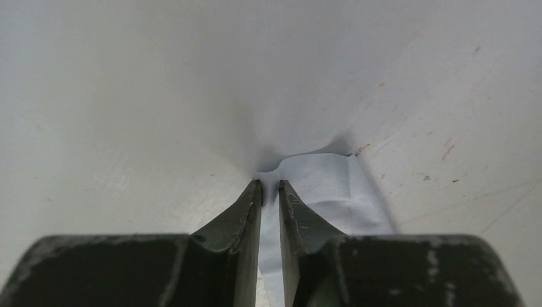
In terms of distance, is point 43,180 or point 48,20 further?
point 43,180

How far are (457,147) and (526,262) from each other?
0.120 metres

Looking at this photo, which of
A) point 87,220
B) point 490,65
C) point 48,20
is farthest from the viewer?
point 87,220

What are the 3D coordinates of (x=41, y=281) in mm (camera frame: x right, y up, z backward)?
(-26, -14, -30)

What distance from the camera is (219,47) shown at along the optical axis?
0.399 ft

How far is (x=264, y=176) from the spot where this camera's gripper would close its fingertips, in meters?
0.007

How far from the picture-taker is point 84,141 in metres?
0.135

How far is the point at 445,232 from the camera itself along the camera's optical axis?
17.9 centimetres

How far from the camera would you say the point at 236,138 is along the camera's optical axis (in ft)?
0.460

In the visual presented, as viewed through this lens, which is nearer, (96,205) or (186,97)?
(186,97)

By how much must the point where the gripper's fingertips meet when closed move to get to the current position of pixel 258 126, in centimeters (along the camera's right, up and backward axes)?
(-0.5, 3.2, 1.1)

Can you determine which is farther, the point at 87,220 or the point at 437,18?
the point at 87,220

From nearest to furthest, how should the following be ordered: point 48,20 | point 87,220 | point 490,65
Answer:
point 48,20
point 490,65
point 87,220

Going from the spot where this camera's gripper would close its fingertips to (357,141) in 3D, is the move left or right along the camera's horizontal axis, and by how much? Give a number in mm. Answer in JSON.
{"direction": "right", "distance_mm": 47}

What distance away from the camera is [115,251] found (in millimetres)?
32

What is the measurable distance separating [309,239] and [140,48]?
10.7 cm

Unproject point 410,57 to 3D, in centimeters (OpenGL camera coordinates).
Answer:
(6.5, 4.6, -13.0)

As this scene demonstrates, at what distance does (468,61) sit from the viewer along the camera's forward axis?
5.23 inches

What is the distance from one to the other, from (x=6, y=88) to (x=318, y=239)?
14.9 centimetres

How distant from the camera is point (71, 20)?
11.3cm

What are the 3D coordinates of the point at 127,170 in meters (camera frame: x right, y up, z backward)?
(-0.076, -0.008, -0.143)

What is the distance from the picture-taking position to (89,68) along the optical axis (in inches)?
4.75

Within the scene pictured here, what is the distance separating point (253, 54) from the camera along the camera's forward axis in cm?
12.4

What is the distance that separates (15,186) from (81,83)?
7.1 centimetres

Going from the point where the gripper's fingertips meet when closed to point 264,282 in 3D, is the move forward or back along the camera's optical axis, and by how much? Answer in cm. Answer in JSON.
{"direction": "forward", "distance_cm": 3.5}

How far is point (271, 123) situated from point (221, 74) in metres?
0.034

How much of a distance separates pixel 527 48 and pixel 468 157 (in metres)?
0.059
